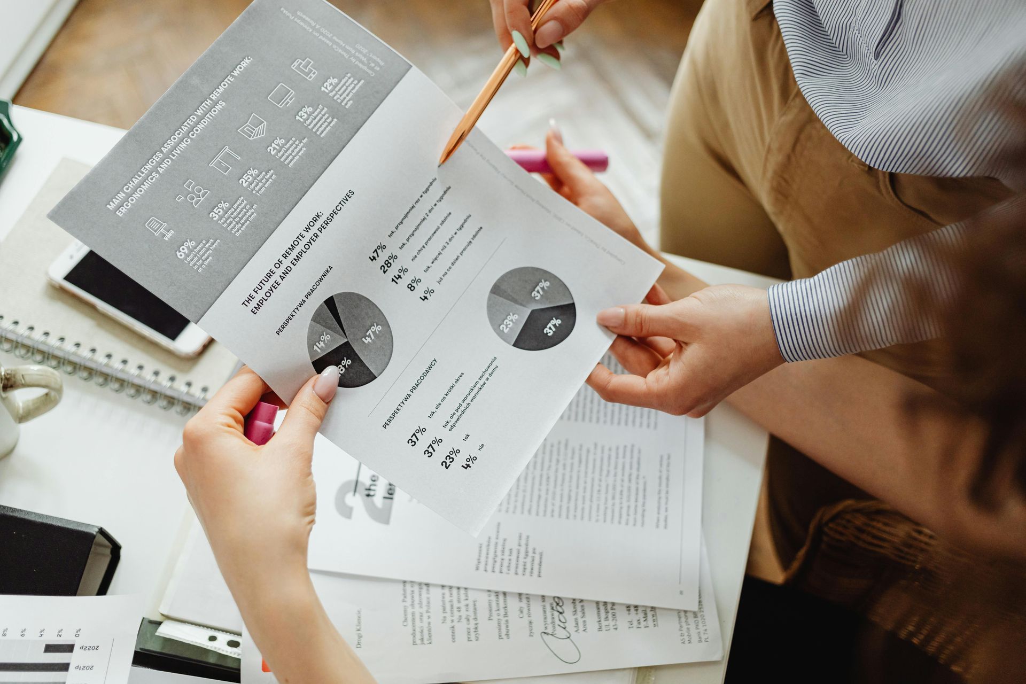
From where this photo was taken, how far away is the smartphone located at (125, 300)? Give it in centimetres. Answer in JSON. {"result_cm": 55.8}
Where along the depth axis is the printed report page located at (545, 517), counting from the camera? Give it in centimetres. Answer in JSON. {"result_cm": 54.9}
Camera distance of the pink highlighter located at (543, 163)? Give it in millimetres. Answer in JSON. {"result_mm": 609}
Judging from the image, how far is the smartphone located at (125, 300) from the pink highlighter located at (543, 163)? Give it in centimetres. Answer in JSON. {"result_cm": 29.6}
